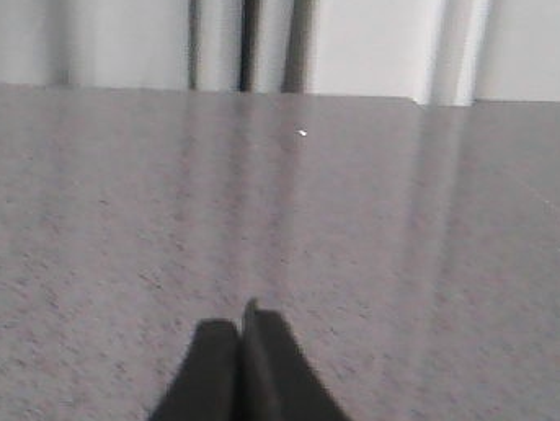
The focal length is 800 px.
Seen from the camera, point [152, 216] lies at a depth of 21 inches.
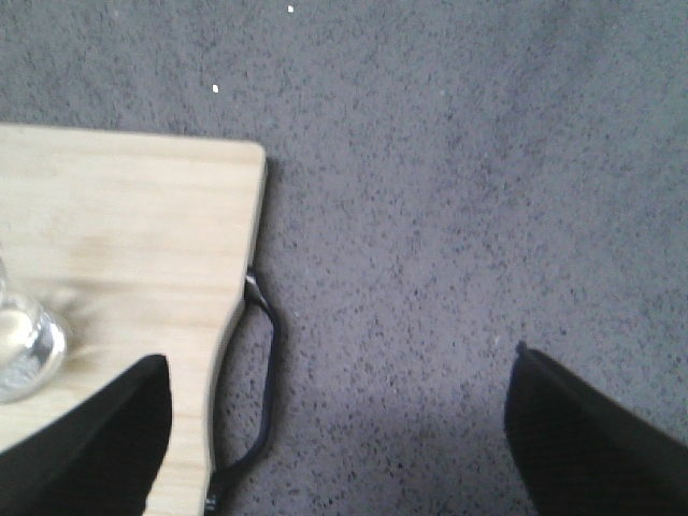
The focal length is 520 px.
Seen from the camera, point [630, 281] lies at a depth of 11 inches.
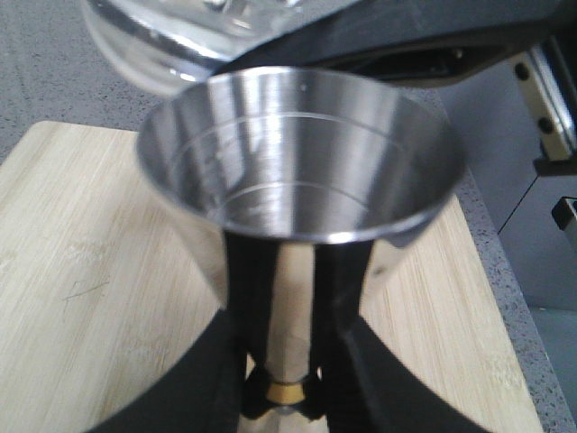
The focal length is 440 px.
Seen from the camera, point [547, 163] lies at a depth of 4 inches.
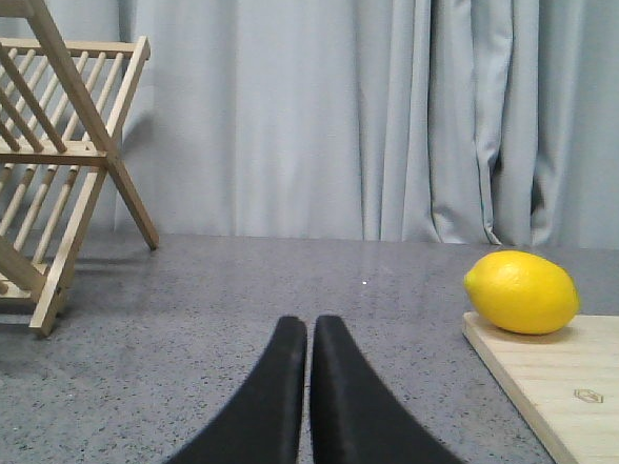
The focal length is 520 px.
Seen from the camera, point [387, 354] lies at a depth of 17 inches.
